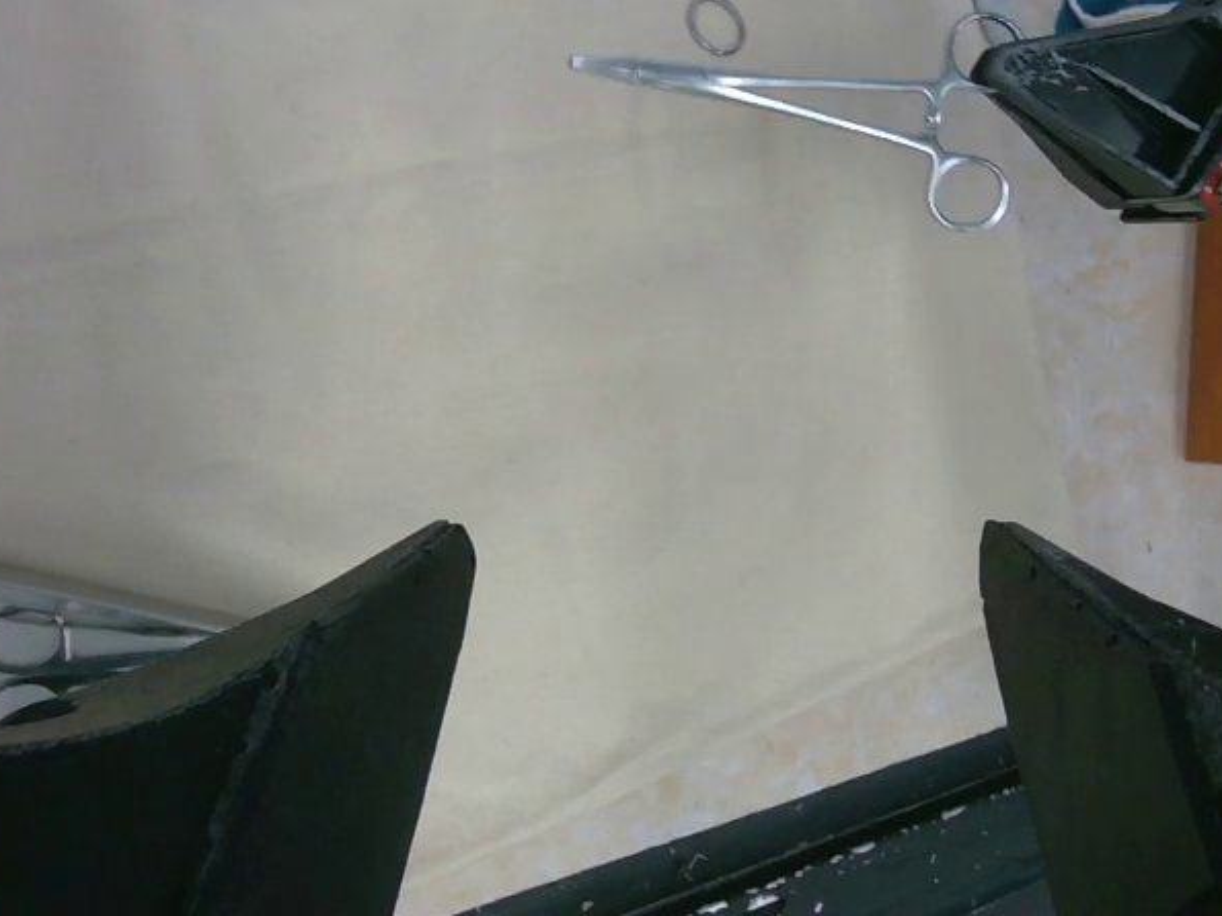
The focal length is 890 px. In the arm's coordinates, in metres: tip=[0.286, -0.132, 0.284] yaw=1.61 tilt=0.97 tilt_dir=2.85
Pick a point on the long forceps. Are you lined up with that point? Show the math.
Long forceps: pixel (783, 103)
Spot straight below the gripper: (460, 479)
Error right in the image ≈ 0.156 m
Error up in the image ≈ 0.190 m
Image right, in the arm's axes = (cos(yaw), sin(yaw)) = (cos(1.61), sin(1.61)) = (-0.039, 0.999)
Image up, in the arm's axes = (-sin(yaw), cos(yaw)) = (-0.999, -0.039)
Move = error right * image right + error up * image up = 0.156 * (-0.039, 0.999) + 0.190 * (-0.999, -0.039) = (-0.196, 0.148) m
Goal = tip + move = (0.286, -0.132) + (-0.196, 0.148) = (0.090, 0.016) m
Distance to move = sqrt((-0.196)^2 + 0.148^2) = 0.246 m
Lined up (within 0.02 m)? 0.246 >= 0.02, so no
